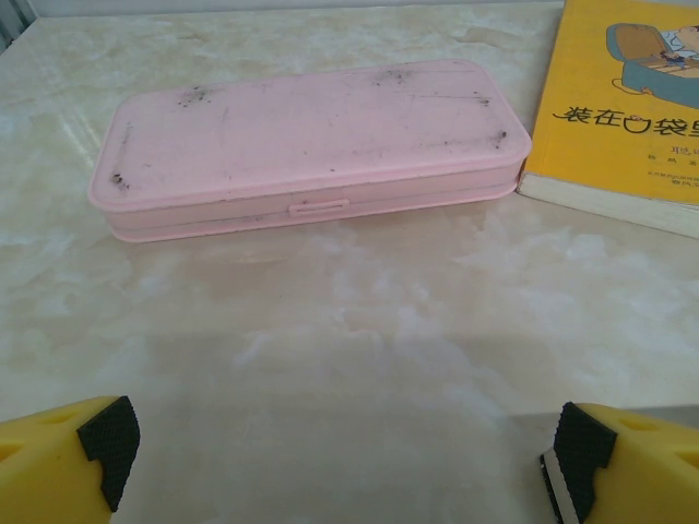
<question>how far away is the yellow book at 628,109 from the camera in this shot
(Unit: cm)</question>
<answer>23.0 cm</answer>
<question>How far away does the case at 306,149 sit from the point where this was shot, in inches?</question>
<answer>7.8 in</answer>
